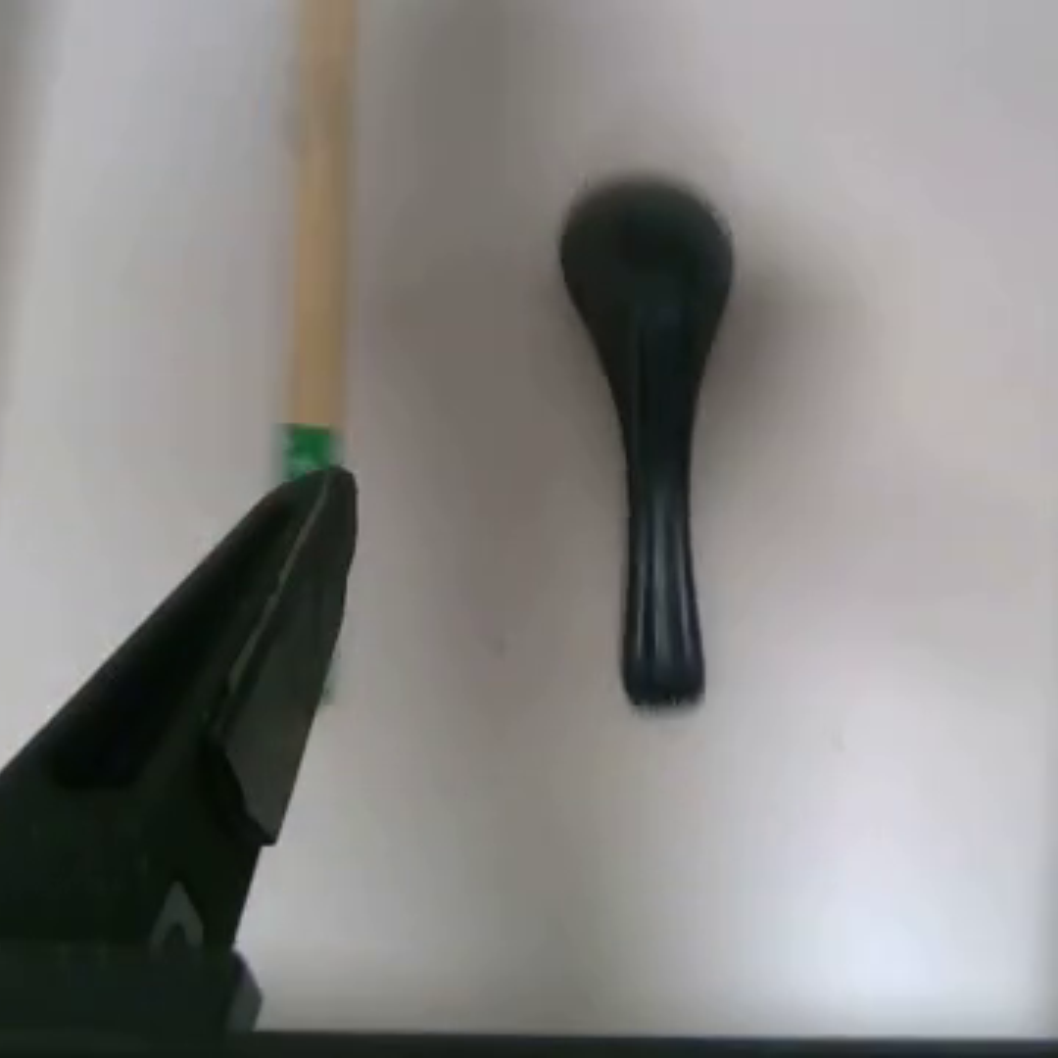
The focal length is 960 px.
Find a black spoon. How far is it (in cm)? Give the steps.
Location: (642, 239)
Endpoints: (646, 180), (646, 703)
Size in the image = 703 - 180 = 523 px
Actual size ≈ 14.0 cm
Distance from the camera = focal length * actual size / size in the image = 960 * 14.0 / 523 = 25.7 cm
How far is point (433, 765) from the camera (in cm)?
26.2
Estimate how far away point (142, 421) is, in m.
0.257
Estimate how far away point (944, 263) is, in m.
0.270
